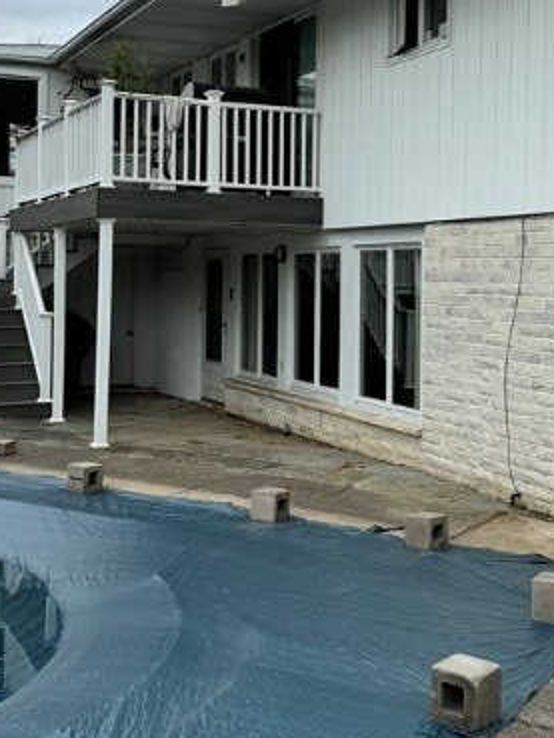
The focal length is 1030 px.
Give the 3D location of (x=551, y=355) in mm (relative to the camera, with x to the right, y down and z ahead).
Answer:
(2142, -113, 7963)

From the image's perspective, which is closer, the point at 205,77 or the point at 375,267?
the point at 375,267

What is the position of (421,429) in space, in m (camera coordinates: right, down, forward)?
(1.36, 0.55, 9.76)

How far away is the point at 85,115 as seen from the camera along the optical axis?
11.1 metres

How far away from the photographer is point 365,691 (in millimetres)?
4539

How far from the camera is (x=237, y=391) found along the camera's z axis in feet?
44.6

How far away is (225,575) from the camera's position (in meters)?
6.23

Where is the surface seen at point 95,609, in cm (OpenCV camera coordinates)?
(-99, 130, 589)

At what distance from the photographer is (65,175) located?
11.7m

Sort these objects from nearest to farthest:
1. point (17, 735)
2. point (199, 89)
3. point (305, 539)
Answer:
point (17, 735) < point (305, 539) < point (199, 89)

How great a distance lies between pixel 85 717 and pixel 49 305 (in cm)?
1128

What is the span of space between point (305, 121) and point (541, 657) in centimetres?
777

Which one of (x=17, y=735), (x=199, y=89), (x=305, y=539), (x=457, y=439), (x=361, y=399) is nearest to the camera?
(x=17, y=735)

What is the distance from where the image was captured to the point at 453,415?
9232 millimetres

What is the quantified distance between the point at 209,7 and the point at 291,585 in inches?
325

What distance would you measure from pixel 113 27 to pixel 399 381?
640cm

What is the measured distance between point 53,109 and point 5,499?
9868mm

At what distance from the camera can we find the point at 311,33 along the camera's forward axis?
1194cm

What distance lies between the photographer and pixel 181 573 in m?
6.27

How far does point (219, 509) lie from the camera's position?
25.8 ft

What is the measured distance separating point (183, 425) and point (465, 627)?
24.9 ft

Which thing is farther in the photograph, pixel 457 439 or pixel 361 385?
pixel 361 385

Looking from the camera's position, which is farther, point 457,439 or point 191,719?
point 457,439
